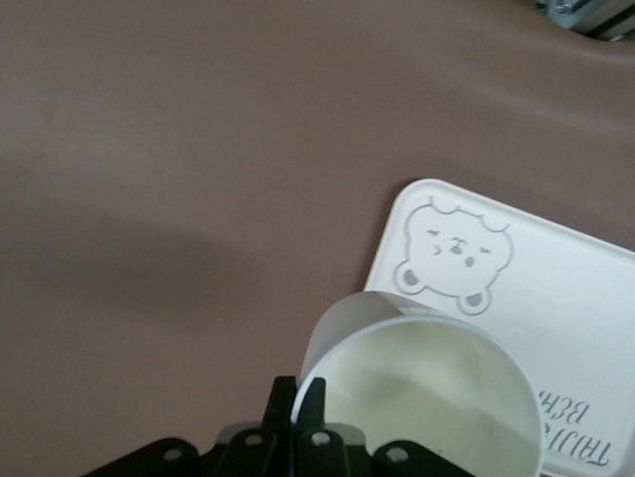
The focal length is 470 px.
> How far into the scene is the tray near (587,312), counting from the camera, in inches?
16.7 in
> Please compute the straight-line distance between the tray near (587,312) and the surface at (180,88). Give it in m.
0.418 m
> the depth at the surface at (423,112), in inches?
16.1 in
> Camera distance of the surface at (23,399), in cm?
39.6 cm
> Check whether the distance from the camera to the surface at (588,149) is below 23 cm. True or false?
false
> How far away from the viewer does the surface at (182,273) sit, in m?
0.401 m
